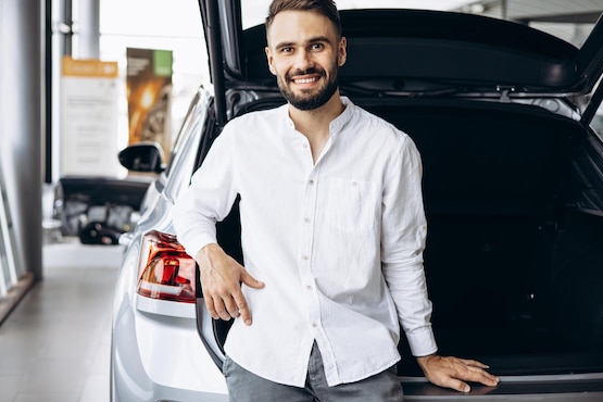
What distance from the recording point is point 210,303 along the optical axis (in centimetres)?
177

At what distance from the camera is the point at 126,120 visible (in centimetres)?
915

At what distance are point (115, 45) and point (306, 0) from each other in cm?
1031

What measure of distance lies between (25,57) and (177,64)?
5428 mm

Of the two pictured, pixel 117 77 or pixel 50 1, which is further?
pixel 50 1

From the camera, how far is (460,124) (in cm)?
263

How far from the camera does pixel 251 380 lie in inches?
66.4

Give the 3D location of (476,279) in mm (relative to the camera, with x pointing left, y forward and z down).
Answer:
(-597, 2830, 269)

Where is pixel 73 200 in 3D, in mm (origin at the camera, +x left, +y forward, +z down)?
(1902, 6840, -4)

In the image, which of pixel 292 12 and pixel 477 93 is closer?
pixel 292 12

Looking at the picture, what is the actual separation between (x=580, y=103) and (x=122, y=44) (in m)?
9.87

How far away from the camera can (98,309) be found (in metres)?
4.89

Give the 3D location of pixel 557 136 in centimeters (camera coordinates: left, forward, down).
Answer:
(-80, 259, -20)

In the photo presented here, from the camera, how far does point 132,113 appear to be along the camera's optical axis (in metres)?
8.90

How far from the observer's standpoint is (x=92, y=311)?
484cm

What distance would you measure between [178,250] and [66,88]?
5.81m

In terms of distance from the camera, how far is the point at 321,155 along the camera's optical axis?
1736 mm

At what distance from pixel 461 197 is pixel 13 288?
3379 mm

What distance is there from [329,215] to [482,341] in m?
1.13

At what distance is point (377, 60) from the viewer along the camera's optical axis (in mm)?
2371

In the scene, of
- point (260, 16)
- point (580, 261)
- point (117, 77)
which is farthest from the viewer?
point (117, 77)

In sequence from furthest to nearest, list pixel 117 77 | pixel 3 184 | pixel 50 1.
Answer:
pixel 50 1, pixel 117 77, pixel 3 184

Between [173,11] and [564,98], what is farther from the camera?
[173,11]
